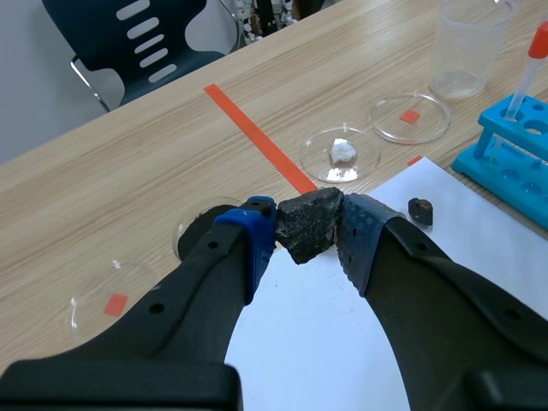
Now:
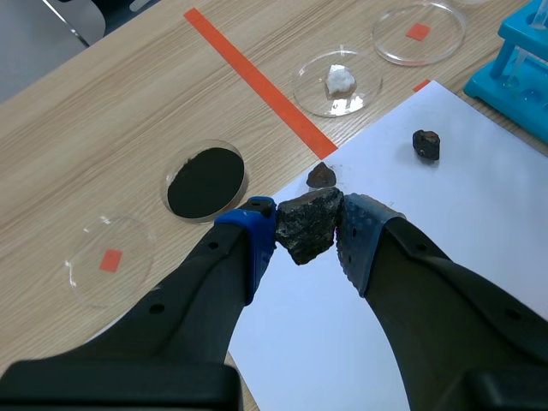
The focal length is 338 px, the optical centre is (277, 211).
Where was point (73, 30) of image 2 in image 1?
[95, 94]
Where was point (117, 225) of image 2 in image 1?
[126, 271]
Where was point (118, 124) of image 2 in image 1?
[136, 177]
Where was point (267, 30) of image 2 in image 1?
[278, 106]
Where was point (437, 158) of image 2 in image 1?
[430, 224]
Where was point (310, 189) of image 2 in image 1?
hidden
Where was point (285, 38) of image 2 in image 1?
[294, 113]
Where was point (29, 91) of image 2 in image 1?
[54, 143]
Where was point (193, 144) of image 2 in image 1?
[206, 199]
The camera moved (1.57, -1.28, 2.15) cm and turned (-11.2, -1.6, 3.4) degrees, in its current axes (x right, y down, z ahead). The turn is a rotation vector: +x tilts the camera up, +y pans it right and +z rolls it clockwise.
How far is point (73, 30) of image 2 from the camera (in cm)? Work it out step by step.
Same point in image 1: (95, 94)
Lens distortion: small
With the camera's turn undone = (95, 94) rotated by (11.2, 1.6, -3.4) degrees = (82, 28)
Disparity in x = 82 − 73 = 9 px, too small to triangulate
Depth ≈ 84.8 cm
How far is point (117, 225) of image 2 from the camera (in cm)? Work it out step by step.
Same point in image 1: (126, 271)
Lens distortion: small
With the camera's turn undone = (126, 271) rotated by (11.2, 1.6, -3.4) degrees = (141, 212)
Disparity in x = 141 − 117 = 24 px
Pixels from centre = 141 − 277 = -136 px
Depth = (focal length × move right − pixels from centre × move ahead) / disparity = (338 × 1.57 − (-136) × 2.15) / 24 = (530.66 − (-292.4)) / 24 = 823.06 / 24 = 34.3 cm
